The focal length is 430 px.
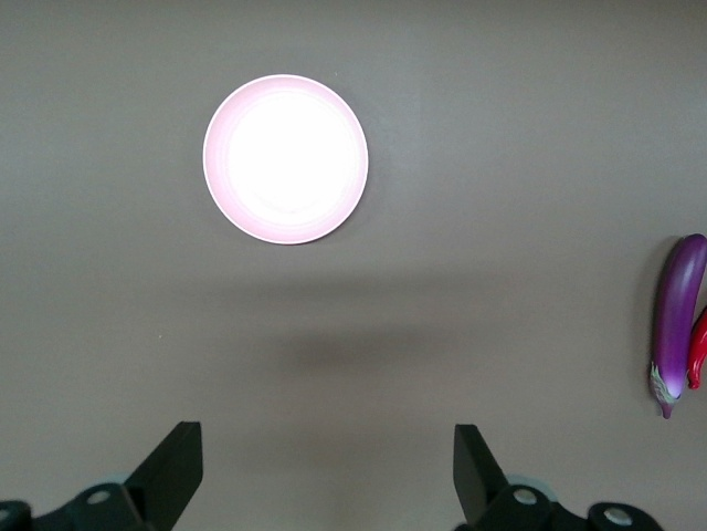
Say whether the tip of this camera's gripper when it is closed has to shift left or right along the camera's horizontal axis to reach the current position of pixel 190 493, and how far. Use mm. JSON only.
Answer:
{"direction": "left", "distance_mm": 44}

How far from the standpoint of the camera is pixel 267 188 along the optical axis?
532 millimetres

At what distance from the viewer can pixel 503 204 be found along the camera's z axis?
0.543 meters

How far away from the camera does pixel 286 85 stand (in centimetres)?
50.5

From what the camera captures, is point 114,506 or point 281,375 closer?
point 114,506

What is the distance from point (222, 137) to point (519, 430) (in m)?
0.553

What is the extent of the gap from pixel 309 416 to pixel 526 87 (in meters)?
0.508

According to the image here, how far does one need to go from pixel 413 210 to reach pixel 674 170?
1.096 ft

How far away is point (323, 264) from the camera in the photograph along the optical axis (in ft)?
1.818

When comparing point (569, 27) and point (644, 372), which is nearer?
point (569, 27)

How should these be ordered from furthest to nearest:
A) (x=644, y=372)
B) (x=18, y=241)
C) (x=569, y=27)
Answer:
(x=644, y=372) > (x=18, y=241) > (x=569, y=27)

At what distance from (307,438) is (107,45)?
55.9 centimetres

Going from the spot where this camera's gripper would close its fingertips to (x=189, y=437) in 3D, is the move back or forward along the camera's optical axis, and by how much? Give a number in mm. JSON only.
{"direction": "back", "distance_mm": 26}

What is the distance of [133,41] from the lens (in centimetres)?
50.7

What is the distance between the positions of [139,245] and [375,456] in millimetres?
426

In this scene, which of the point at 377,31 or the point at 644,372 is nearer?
the point at 377,31

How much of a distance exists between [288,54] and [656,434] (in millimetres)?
709

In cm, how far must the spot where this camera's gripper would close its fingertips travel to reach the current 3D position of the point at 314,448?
47.3

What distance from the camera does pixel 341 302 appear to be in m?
0.563

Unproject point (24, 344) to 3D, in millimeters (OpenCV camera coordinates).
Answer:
(-445, 99, 568)

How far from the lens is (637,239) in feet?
1.810

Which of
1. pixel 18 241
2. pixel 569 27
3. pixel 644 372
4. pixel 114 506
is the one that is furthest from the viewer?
pixel 644 372

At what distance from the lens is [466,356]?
57.6 centimetres

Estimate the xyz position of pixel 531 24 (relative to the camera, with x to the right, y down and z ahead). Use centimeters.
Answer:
(20.9, -29.3, 50.8)

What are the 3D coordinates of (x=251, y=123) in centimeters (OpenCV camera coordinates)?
(-12.8, -17.8, 51.9)

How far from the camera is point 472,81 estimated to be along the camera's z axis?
518 millimetres

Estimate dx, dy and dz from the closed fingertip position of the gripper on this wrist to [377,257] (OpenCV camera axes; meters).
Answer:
(0.037, -0.079, 0.389)
